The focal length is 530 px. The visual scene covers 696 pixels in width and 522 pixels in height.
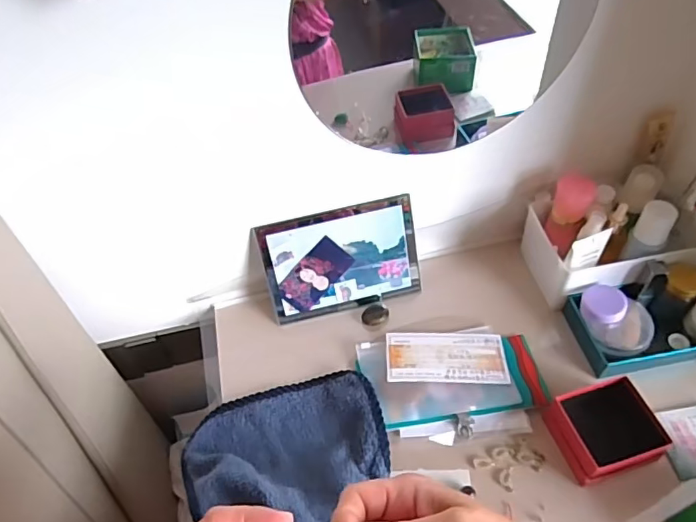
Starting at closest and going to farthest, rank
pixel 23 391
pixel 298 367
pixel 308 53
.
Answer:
pixel 23 391 < pixel 298 367 < pixel 308 53

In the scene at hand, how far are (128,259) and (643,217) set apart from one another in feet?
2.11

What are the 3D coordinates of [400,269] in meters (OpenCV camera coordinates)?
(0.068, 0.011, 0.688)

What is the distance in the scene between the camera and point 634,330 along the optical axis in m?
0.63

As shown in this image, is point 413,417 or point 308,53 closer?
point 413,417

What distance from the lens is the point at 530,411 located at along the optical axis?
1.930 feet

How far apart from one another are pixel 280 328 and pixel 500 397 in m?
0.29

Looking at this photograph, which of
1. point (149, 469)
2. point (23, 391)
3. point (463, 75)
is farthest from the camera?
point (463, 75)

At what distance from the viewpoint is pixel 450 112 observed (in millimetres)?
908

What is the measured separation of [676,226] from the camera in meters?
0.63

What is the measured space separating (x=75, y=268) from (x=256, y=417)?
309mm

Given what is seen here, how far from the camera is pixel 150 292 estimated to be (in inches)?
28.09

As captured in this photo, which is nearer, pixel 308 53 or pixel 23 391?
pixel 23 391

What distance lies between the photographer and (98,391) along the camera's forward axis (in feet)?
2.15

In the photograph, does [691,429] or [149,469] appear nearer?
[691,429]

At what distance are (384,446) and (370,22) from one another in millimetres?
2101

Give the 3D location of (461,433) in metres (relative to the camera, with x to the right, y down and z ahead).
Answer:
(0.125, 0.190, 0.584)

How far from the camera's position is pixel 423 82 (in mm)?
980

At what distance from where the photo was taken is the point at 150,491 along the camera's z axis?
78.6 cm

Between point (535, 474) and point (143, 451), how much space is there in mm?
560

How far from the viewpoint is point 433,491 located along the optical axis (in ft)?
1.02

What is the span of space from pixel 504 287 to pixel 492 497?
0.983 feet

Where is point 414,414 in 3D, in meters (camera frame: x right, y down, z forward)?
(0.074, 0.170, 0.586)
